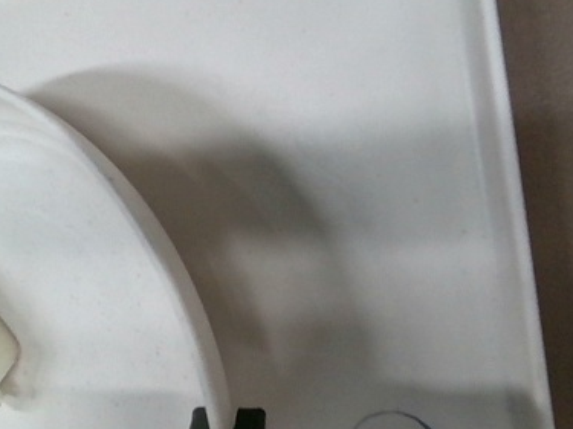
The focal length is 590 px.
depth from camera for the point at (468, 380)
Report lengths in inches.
6
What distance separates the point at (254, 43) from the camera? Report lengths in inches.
7
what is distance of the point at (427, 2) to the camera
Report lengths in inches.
6
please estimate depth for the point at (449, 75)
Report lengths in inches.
6
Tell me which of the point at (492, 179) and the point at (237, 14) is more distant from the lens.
point at (237, 14)
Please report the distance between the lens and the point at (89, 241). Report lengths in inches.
7
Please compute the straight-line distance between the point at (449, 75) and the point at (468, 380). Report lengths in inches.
3
